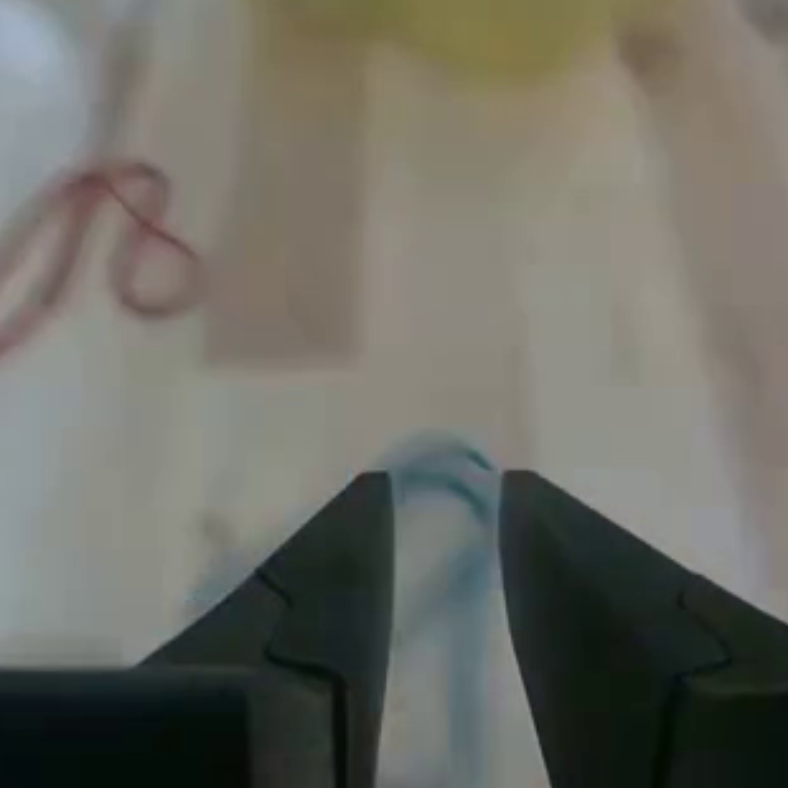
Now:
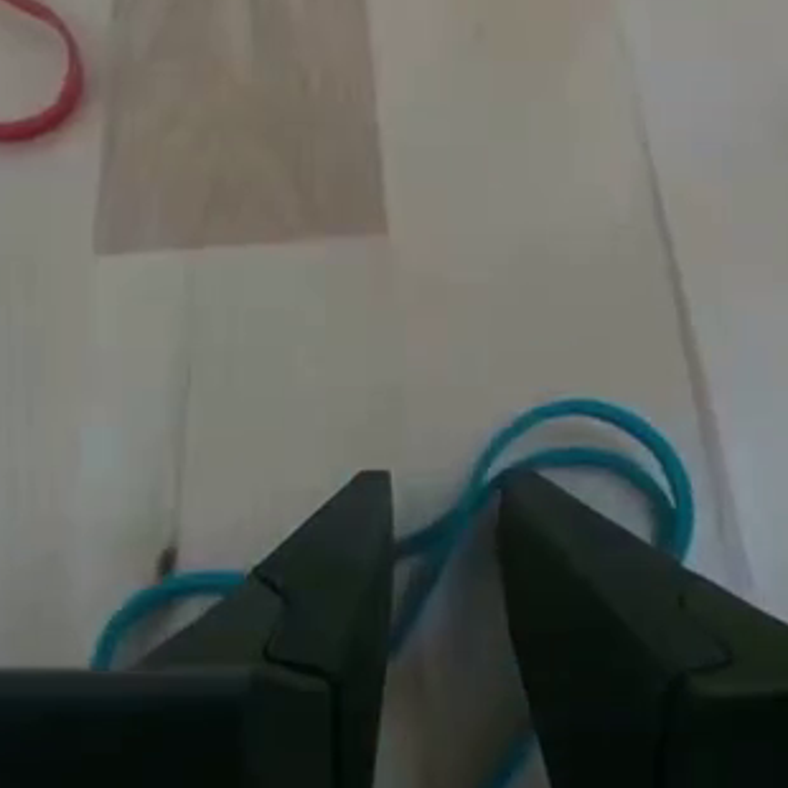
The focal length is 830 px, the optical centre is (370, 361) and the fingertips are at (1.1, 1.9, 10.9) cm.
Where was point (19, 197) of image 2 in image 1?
[160, 345]
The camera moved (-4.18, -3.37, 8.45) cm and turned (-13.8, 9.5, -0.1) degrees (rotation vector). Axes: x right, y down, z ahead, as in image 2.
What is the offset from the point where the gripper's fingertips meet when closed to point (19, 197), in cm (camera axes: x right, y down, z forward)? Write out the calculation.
Same point in image 1: (160, 345)
Lens distortion: small
With the camera's turn undone = (160, 345) rotated by (13.8, -9.5, 0.1) degrees = (-5, 132)
Shift in y = 132 − 197 = -65 px
Pixels from centre = 132 − 361 = -229 px
Depth = (focal length × move down − pixels from centre × move ahead) / shift = (830 × (-3.37) − (-229) × 8.45) / (-65) = (-2797.1 − (-1935.05)) / (-65) = -862.05 / (-65) = 13.3 cm
Right of the camera = (x − centre x) × depth / focal length = (19 − 370) × 13.3 / 830 = -5.6 cm
Down from the camera = (y − centre y) × depth / focal length = (197 − 361) × 13.3 / 830 = -2.6 cm
Offset = (right, down, depth) − fingertips = (-5.6, -2.6, 13.3) − (1.1, 1.9, 10.9) = (-6.7, -4.5, 2.4) cm
Between the fingers? no
